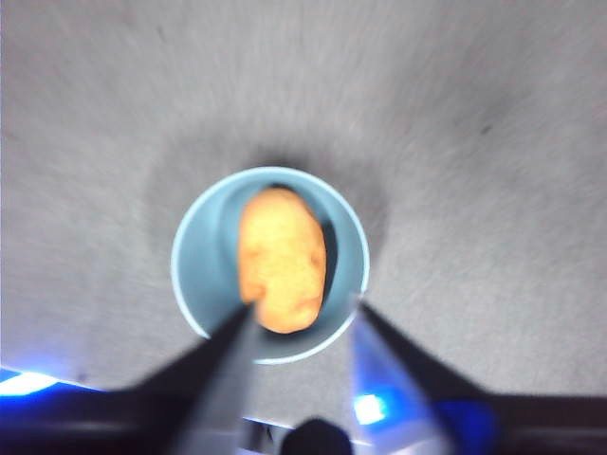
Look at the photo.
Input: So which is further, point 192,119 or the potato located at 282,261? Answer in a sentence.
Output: In terms of distance to the camera, between point 192,119 and the potato located at 282,261 the larger belongs to point 192,119.
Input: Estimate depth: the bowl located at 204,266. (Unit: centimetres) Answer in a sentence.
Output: The camera is separated from the bowl located at 204,266 by 28.2 centimetres.
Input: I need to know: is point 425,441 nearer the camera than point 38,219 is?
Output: yes
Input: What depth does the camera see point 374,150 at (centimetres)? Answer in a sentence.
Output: As far as I can tell, point 374,150 is 32.5 centimetres from the camera.
